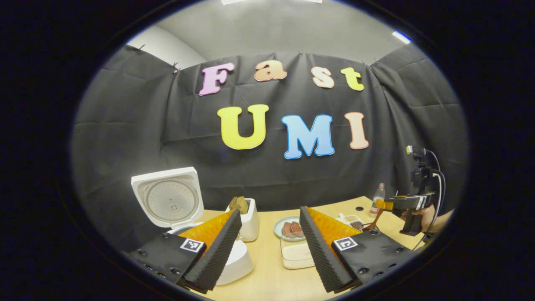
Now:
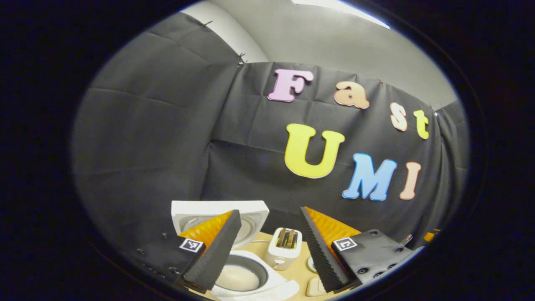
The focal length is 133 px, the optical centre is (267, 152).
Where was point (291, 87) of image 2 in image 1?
[217, 80]
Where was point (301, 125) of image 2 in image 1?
[229, 107]
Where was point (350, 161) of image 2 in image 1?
[281, 125]
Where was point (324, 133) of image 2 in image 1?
[249, 108]
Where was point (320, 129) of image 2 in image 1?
[245, 106]
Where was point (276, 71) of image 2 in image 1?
[203, 70]
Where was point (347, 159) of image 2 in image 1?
[278, 123]
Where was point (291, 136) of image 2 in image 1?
[222, 119]
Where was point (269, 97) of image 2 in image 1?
[200, 93]
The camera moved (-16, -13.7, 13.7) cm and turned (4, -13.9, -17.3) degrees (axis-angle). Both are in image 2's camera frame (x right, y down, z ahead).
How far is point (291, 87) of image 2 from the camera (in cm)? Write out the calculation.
In image 1: (217, 80)
Lens distortion: too large to triangulate
Estimated depth: about 85.2 cm
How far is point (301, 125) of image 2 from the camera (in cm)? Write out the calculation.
In image 1: (229, 107)
Lens distortion: too large to triangulate
Estimated depth: about 78.8 cm
